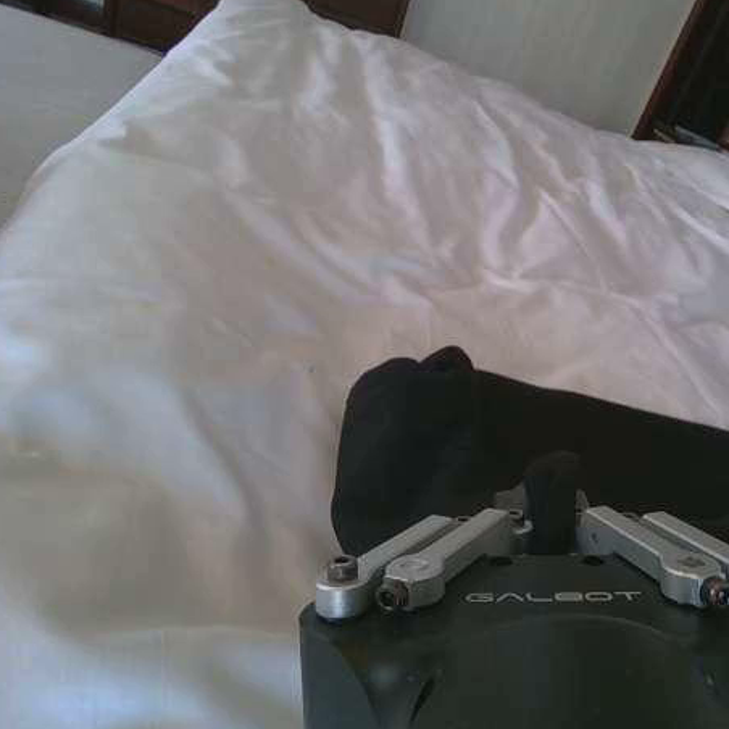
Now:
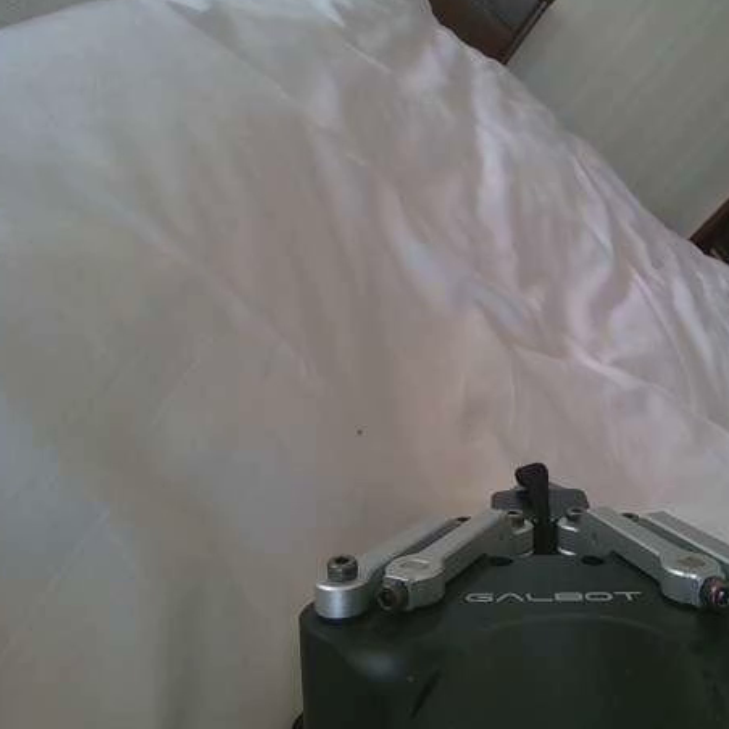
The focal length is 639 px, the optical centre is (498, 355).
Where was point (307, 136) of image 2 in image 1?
[226, 201]
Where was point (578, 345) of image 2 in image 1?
[490, 272]
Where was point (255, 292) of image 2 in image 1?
[225, 317]
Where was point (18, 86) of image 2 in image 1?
[51, 250]
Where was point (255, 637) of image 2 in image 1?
[280, 481]
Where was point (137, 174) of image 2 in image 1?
[134, 275]
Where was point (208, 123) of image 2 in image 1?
[160, 224]
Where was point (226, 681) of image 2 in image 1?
[271, 499]
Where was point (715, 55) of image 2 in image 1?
out of view
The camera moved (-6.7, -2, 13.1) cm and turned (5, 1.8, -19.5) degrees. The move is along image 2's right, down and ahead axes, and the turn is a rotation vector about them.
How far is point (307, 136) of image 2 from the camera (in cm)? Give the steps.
In image 1: (226, 201)
Lens distortion: small
Corrected for the turn = (226, 201) rotated by (-5, -1.8, 19.5) degrees = (266, 173)
Shift in x = 266 - 307 = -41 px
Pixels from centre = 266 - 498 = -232 px
Depth = (focal length · move right - pixels from centre · move ahead) / shift = (639 · (-6.7) - (-232) · 13.1) / (-41) = (-4281.3 - (-3039.2)) / (-41) = -1242.1 / (-41) = 30.3 cm
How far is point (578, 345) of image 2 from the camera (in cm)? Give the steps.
In image 1: (490, 272)
Lens distortion: small
Corrected for the turn = (490, 272) rotated by (-5, -1.8, 19.5) degrees = (489, 326)
Shift in x = 489 - 578 = -89 px
Pixels from centre = 489 - 498 = -9 px
Depth = (focal length · move right - pixels from centre · move ahead) / shift = (639 · (-6.7) - (-9) · 13.1) / (-89) = (-4281.3 - (-117.9)) / (-89) = -4163.4 / (-89) = 46.8 cm
